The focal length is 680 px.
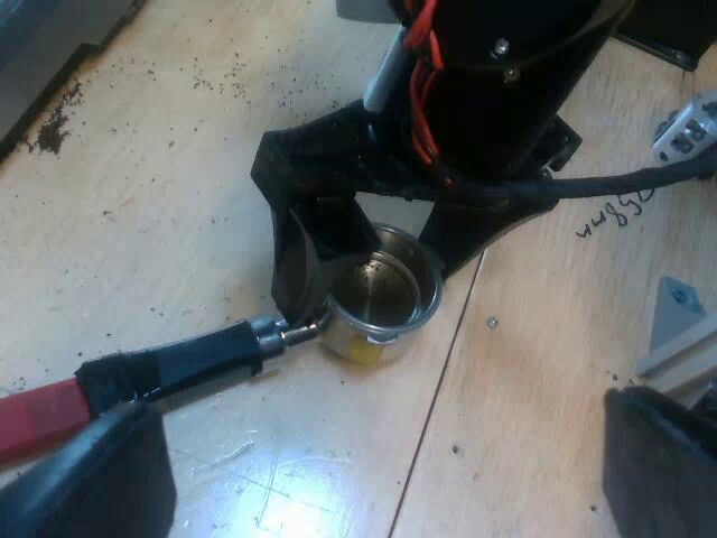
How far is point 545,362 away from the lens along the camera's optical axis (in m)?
0.349

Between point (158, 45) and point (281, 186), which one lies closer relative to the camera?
point (281, 186)

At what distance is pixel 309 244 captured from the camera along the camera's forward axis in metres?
0.243

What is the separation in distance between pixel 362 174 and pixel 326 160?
1.3cm

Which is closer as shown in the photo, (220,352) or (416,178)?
(416,178)

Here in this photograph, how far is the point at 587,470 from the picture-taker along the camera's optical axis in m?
0.327

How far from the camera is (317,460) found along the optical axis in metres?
0.303

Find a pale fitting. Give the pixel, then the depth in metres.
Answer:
(689, 129), 0.402 metres

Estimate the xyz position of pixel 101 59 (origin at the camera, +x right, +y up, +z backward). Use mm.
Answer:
(-145, 123, -373)

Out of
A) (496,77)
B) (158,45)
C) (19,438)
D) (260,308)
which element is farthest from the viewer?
(158,45)

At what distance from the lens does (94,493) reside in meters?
0.092

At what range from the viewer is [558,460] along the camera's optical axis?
1.071ft

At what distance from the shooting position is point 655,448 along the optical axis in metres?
0.104

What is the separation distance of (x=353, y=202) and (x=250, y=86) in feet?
0.562

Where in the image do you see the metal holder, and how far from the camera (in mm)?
(381, 294), 324 mm

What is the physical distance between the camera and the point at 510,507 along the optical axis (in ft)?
1.022

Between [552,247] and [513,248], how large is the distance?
0.024 metres

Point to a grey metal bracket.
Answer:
(683,325)

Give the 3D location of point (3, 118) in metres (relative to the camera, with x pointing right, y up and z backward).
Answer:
(-0.163, 0.075, -0.307)

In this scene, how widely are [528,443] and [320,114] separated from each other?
21.2cm
